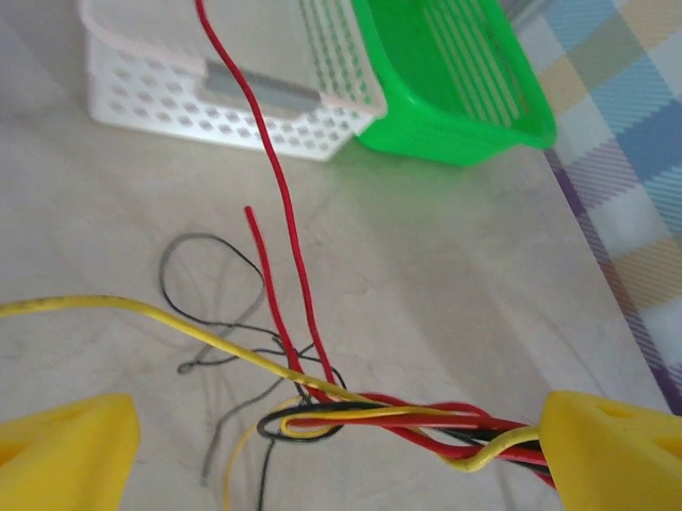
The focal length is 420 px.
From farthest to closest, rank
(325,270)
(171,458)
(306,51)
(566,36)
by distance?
(566,36) → (306,51) → (325,270) → (171,458)

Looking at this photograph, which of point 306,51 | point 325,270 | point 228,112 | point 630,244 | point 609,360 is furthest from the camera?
point 630,244

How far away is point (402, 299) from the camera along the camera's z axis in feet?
1.20

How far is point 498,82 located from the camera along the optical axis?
514mm

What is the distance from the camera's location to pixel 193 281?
0.27m

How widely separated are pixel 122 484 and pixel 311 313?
0.23 meters

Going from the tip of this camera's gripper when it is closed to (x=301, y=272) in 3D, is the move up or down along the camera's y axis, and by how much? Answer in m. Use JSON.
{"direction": "up", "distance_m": 0.024}

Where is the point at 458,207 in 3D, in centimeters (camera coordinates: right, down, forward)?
(14.0, -5.6, 47.2)

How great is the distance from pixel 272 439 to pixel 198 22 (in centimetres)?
35.0

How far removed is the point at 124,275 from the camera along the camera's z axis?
252 mm

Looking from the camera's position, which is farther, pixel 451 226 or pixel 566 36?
pixel 566 36

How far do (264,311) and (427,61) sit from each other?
1.473 ft

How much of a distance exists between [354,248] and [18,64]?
10.58 inches

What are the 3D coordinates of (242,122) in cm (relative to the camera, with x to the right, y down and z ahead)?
(-6.7, -9.8, 30.4)

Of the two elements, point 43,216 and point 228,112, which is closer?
point 43,216

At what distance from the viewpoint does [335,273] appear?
0.34m

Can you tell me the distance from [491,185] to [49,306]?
48.7 cm

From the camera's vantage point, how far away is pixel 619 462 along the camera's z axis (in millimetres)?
69

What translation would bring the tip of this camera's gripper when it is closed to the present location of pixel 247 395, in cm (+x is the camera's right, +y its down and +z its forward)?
(-5.5, 5.2, 16.9)

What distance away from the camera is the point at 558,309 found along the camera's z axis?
0.50 metres

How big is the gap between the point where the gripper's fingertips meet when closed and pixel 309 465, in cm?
19.8

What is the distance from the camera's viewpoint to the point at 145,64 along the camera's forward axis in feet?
0.78

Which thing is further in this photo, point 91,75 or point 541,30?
point 541,30

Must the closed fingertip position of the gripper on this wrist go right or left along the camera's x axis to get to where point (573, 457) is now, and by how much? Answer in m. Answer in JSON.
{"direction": "right", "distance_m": 0.047}

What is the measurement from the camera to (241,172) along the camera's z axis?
33.1cm

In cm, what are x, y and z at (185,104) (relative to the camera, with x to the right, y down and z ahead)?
(-9.9, -10.1, 27.6)

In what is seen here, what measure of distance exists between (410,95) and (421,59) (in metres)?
0.28
